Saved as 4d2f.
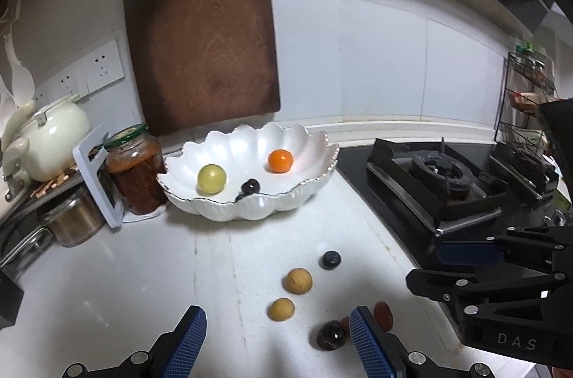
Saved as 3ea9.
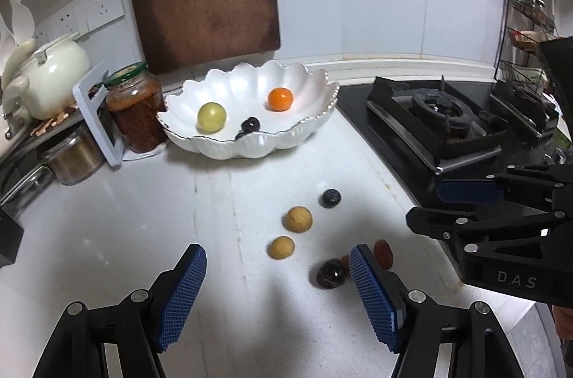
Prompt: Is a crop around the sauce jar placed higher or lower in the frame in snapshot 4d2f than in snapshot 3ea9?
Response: lower

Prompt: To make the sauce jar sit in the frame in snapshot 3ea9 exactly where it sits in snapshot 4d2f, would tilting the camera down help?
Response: no

